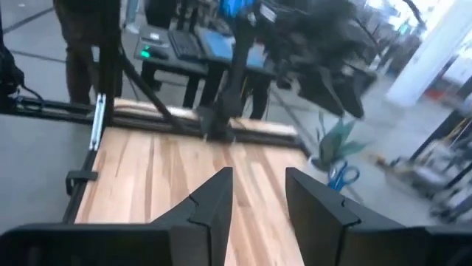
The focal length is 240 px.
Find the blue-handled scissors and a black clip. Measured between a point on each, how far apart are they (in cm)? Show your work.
Blue-handled scissors: pixel (343, 174), depth ≈ 63.1 cm
Black clip: pixel (77, 176), depth ≈ 54.1 cm
Difference in the image plane ≈ 64.5 cm
Depth difference = 63.1 - 54.1 = 9.0 cm
Straight-line distance = sqrt(difference in the image plane^2 + depth difference^2) = sqrt(64.5^2 + 9.0^2) = 65.1 cm
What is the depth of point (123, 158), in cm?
64.4
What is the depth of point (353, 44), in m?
0.369
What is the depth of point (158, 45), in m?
1.260
